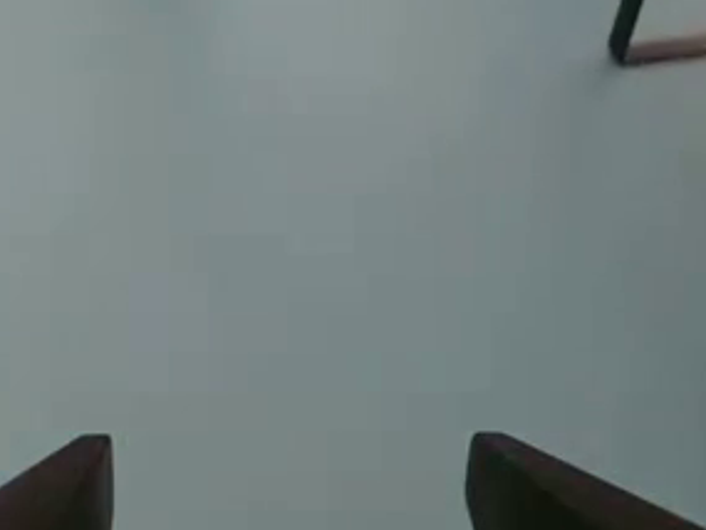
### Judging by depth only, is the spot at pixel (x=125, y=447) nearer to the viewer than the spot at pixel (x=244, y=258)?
Yes.

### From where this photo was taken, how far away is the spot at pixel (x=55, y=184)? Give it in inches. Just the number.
10.3

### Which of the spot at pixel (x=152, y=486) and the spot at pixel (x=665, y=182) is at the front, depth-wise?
spot at pixel (x=152, y=486)

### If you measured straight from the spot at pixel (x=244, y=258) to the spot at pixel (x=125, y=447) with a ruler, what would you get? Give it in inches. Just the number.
2.8

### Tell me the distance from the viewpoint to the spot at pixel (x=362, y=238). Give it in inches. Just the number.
9.8

